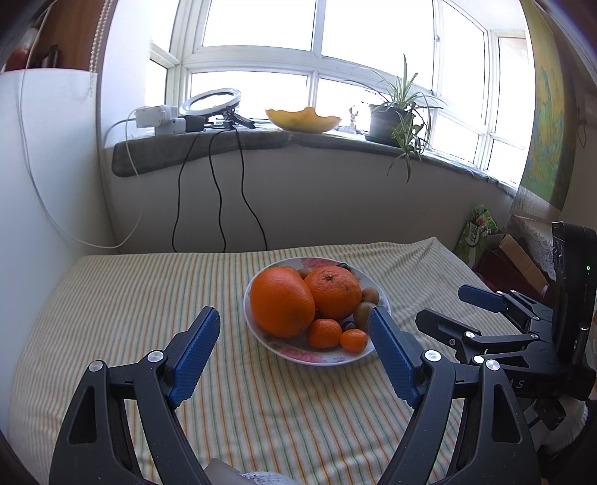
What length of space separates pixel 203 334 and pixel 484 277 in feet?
3.209

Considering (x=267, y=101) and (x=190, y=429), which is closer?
(x=190, y=429)

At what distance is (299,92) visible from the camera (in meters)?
1.070

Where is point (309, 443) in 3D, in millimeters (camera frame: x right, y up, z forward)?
(13, -172, 146)

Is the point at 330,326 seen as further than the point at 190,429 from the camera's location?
Yes

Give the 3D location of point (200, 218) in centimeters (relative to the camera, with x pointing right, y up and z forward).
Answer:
(-21.6, 6.7, 49.2)

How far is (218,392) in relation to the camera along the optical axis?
0.601 feet

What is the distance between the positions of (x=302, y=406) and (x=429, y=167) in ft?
2.220

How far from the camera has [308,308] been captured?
215 millimetres

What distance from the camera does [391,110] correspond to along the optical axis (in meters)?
0.472

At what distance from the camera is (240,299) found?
300mm

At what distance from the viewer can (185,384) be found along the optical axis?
67 mm

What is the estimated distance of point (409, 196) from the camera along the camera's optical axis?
609 millimetres

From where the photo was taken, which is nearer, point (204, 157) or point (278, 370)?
point (278, 370)

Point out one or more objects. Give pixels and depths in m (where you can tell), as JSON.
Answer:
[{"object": "small mandarin", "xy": [324, 334], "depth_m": 0.221}, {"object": "potted plant", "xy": [396, 115], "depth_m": 0.465}, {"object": "flowered white plate", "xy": [329, 358], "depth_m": 0.205}, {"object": "yellow bowl", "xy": [302, 119], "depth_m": 0.448}, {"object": "ring light", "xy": [211, 102]}]

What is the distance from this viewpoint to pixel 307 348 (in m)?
0.228

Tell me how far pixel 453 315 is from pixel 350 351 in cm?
21.3

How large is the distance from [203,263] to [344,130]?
3.527 feet
